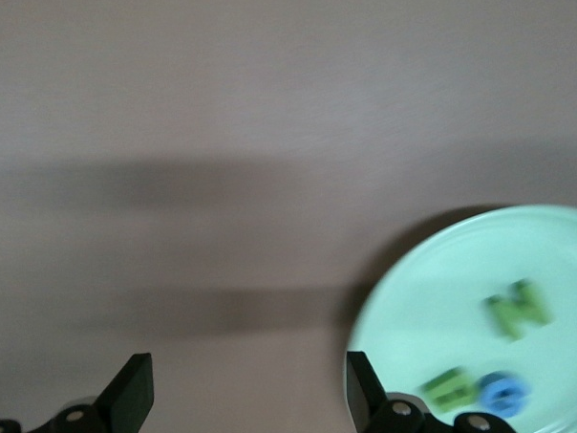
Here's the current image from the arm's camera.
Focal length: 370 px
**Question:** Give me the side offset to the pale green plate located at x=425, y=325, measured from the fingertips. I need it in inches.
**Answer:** 4.4 right

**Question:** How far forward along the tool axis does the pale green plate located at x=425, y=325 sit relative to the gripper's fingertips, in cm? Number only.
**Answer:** 7.5

